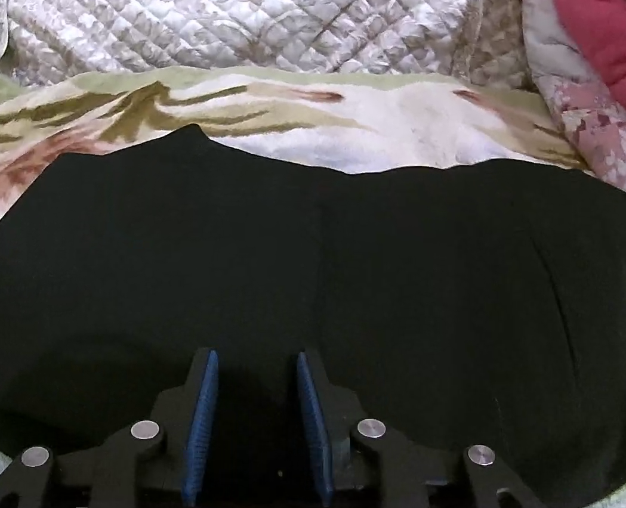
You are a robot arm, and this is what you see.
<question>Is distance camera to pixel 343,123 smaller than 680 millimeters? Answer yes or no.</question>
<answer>Yes</answer>
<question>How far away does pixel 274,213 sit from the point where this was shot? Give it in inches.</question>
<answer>6.8 inches</answer>
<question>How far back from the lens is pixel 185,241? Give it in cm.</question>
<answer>15.8 centimeters</answer>
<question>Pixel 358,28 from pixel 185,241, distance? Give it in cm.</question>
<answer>40.8 centimeters</answer>
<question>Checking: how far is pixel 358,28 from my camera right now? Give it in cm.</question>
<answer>41.6 centimeters</answer>
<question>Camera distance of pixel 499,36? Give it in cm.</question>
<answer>39.3 centimeters</answer>
